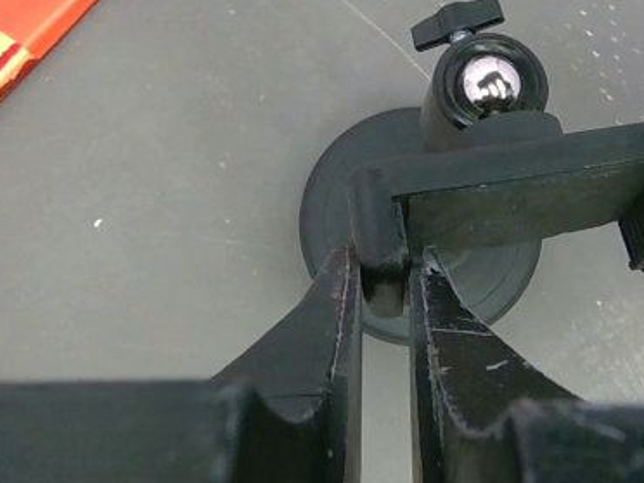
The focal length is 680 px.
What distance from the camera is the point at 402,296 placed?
138 millimetres

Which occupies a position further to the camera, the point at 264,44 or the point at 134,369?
the point at 264,44

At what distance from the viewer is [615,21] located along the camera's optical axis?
33.2 centimetres

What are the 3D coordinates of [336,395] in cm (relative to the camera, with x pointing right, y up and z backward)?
(0.2, -1.8, -8.0)

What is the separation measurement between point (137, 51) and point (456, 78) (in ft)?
0.760

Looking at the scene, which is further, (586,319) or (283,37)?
(283,37)

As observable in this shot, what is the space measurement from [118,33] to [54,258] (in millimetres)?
115

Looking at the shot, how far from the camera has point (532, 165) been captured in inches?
5.02

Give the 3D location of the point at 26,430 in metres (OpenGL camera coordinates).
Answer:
(-0.014, -0.009, -0.036)

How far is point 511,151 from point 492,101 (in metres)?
0.026

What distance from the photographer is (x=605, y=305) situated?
310 millimetres

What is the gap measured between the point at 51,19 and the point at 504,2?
228mm

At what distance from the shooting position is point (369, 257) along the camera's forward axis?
0.421 feet

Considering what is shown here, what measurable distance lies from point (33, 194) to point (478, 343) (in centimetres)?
28.8

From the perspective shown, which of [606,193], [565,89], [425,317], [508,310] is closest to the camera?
[425,317]

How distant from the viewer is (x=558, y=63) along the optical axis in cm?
33.0

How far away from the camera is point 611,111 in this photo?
325 mm

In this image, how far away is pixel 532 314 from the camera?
0.311m

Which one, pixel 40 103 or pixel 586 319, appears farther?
pixel 40 103

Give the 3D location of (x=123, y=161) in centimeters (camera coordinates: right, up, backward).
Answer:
(-9.4, 3.9, -33.1)

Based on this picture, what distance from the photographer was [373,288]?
135 mm

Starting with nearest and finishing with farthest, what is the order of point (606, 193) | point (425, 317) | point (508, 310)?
point (425, 317) → point (606, 193) → point (508, 310)

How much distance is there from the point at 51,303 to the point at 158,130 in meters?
0.093
